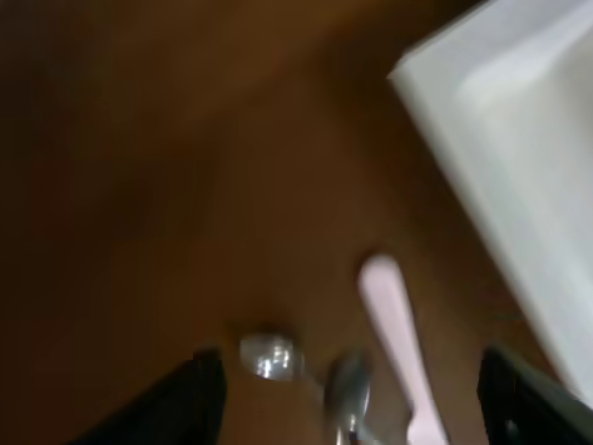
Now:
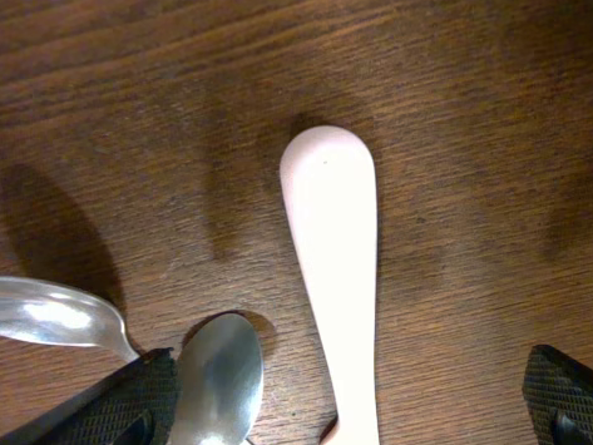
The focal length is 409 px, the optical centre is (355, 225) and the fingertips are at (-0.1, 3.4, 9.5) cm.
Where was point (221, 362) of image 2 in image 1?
[350, 384]
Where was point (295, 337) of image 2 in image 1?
[382, 363]
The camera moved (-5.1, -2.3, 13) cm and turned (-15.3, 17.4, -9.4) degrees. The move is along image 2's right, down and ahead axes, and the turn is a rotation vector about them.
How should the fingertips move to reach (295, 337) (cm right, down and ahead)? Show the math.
In image 1: (382, 363)
Lens distortion: small
With the camera's turn undone = (382, 363) rotated by (15.3, -17.4, 9.4) degrees = (244, 243)
Parallax in y = 243 - 337 = -94 px
Pixels from centre = 243 - 225 = 18 px
Depth = (focal length × move down - pixels from centre × move ahead) / parallax = (409 × (-2.3) - 18 × 13) / (-94) = (-940.7 - 234) / (-94) = -1174.7 / (-94) = 12.5 cm
Right of the camera = (x - centre x) × depth / focal length = (295 - 355) × 12.5 / 409 = -1.8 cm
Down from the camera = (y - centre y) × depth / focal length = (337 - 225) × 12.5 / 409 = 3.4 cm
Offset = (right, down, depth) - fingertips = (-1.8, 3.4, 12.5) - (-0.1, 3.4, 9.5) = (-1.7, 0.0, 3.0) cm
Between the fingers? no
